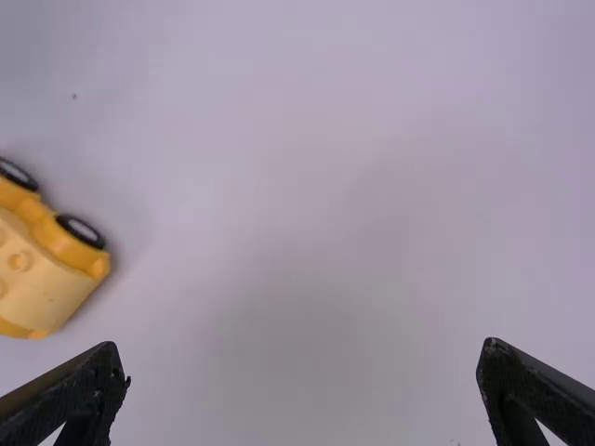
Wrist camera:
The side of the gripper that the car @ x=54, y=257 is on is the left.
The approach-axis offset between the TCP and the car @ x=54, y=257 is 8.0 cm.
